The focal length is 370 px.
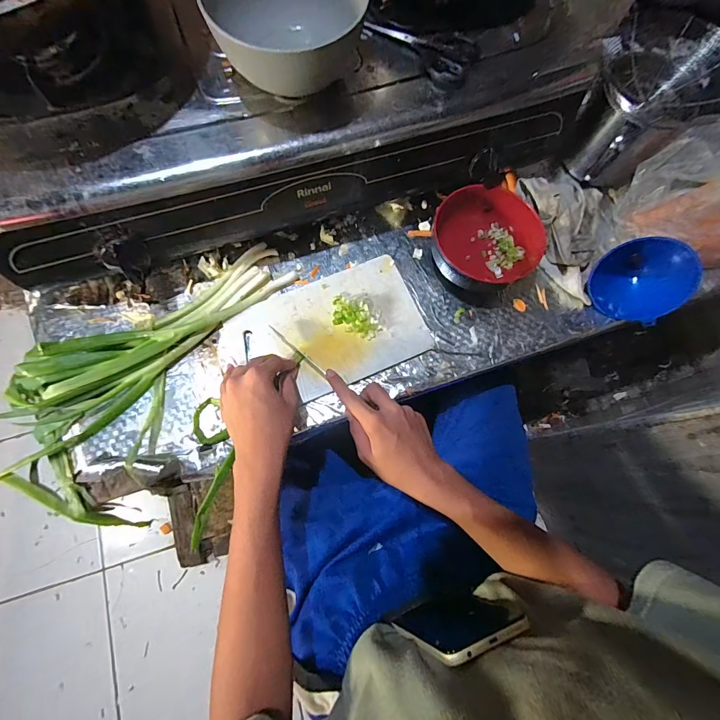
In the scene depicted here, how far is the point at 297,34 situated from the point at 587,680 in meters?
0.555

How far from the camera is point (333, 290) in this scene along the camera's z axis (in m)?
0.498

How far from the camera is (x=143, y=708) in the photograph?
2.942 ft

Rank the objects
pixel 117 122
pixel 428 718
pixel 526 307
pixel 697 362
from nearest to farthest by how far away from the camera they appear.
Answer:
pixel 428 718, pixel 117 122, pixel 526 307, pixel 697 362

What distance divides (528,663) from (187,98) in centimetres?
56.3

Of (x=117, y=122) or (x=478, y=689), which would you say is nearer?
(x=478, y=689)

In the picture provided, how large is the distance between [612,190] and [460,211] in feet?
0.939

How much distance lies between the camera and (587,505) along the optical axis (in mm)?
738

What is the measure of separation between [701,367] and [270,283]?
1289mm

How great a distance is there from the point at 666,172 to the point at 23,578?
61.33 inches

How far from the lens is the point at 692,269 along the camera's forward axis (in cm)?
43.8

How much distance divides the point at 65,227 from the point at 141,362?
16.1 centimetres

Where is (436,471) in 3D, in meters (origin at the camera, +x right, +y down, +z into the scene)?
(0.081, 0.117, 0.388)

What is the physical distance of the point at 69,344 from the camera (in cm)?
42.3

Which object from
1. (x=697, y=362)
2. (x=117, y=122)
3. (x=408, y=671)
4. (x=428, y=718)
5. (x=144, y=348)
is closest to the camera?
(x=428, y=718)

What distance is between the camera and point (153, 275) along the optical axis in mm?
502

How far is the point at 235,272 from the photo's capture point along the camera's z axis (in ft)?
1.642

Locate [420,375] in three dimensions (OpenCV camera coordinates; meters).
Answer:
(0.079, 0.020, 0.482)

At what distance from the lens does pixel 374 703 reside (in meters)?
0.253

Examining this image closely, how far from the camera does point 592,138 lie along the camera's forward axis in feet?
1.733

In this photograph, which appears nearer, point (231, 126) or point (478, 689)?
point (478, 689)

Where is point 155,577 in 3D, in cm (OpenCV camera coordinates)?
(-53.1, 56.6, 95.8)

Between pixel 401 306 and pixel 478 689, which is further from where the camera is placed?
pixel 401 306
